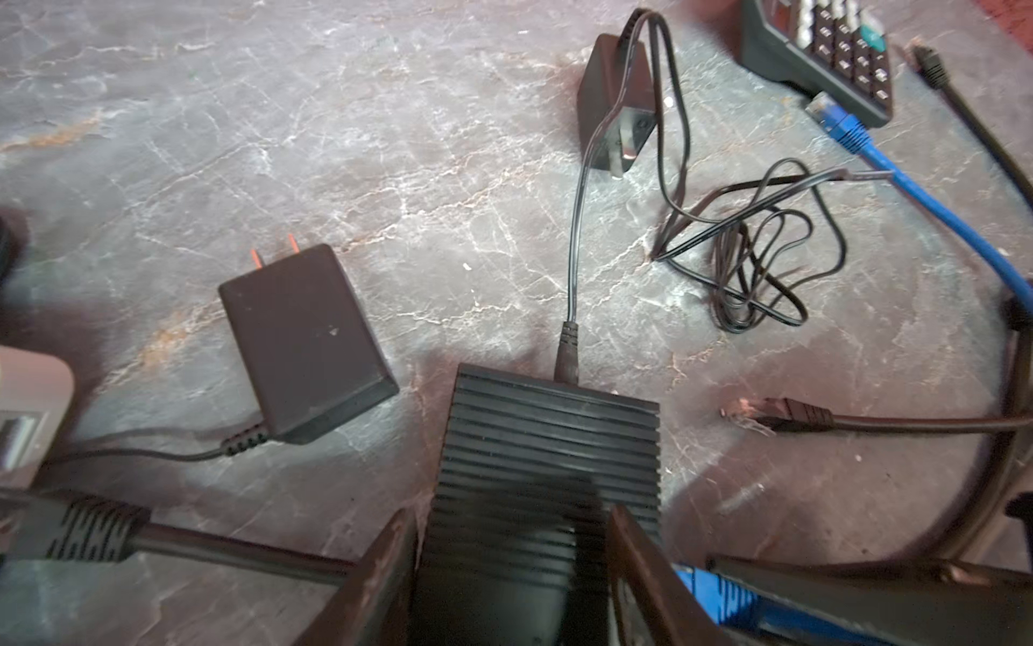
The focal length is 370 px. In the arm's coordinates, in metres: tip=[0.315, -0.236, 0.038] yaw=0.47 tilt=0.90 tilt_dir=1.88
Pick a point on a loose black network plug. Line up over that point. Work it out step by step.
Loose black network plug: at (794, 413)
Spot straight below the gripper: (509, 531)
Offset right in the image ≈ 0.120 m
Offset up in the image ≈ 0.035 m
Image right, in the arm's axes = (cos(yaw), sin(yaw)) = (cos(0.47), sin(0.47)) = (0.892, 0.453)
Image up, in the arm's axes = (-sin(yaw), cos(yaw)) = (-0.453, 0.892)
Move = offset right × image right + offset up × image up = 0.120 × (0.892, 0.453) + 0.035 × (-0.453, 0.892) = (0.091, 0.086) m
Goal = tip + move = (0.315, -0.236) + (0.091, 0.086) = (0.406, -0.150) m
Distance to move = √(0.091² + 0.086²) = 0.125 m
Lined up before the move (within 0.02 m)? 0.125 ≥ 0.02, so no
